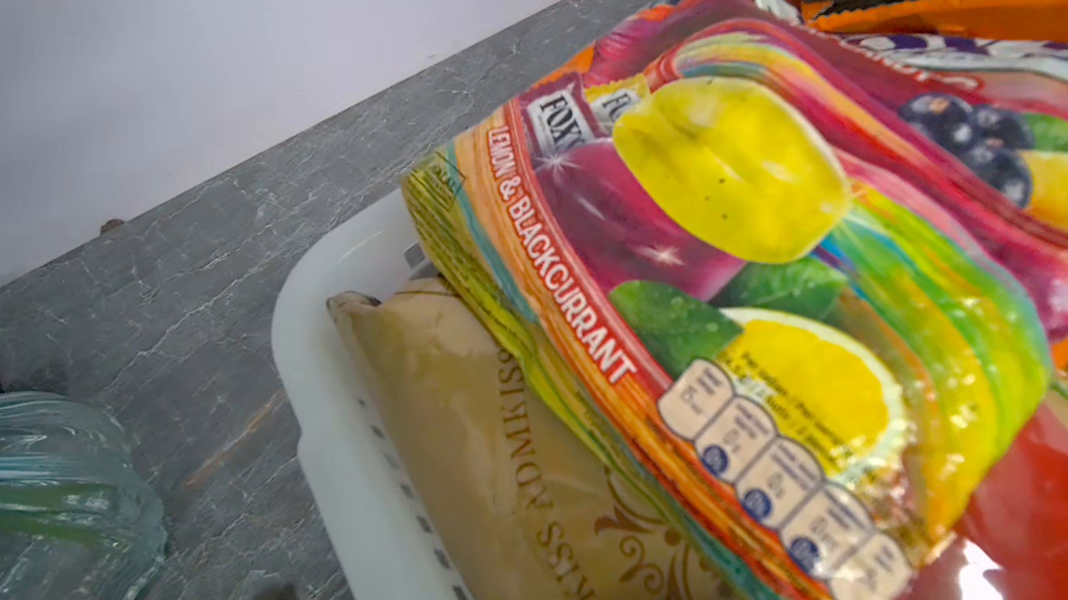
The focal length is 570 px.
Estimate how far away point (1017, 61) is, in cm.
10.3
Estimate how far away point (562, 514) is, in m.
0.12
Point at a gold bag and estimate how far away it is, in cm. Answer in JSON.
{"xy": [567, 538], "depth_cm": 12.1}
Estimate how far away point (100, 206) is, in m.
0.36
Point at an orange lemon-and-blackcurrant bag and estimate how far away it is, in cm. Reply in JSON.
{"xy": [744, 287], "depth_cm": 9.5}
